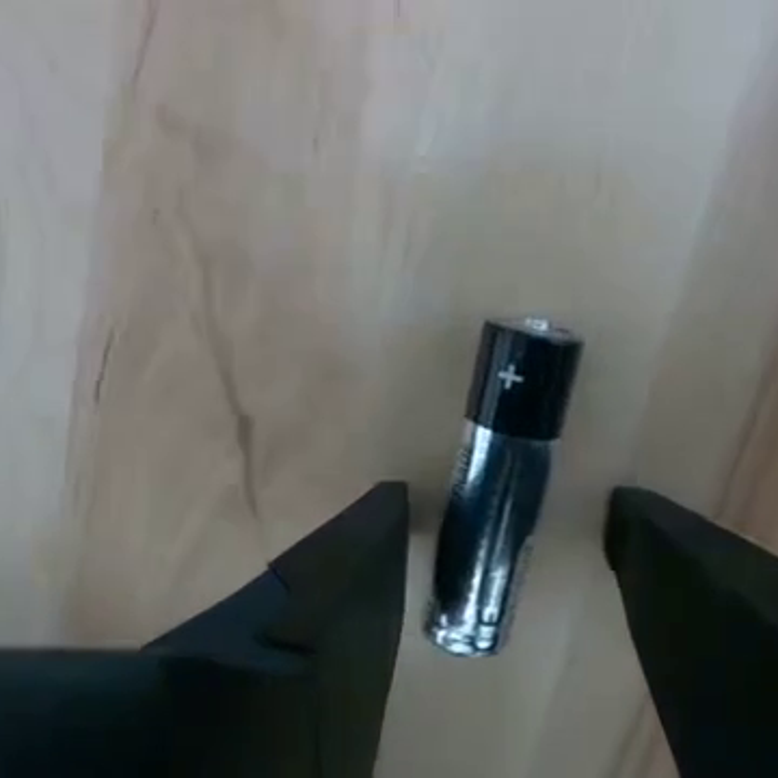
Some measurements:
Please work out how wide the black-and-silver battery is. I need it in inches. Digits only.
0.5
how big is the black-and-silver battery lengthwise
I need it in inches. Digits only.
2.0
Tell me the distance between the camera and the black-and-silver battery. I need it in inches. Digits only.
3.9
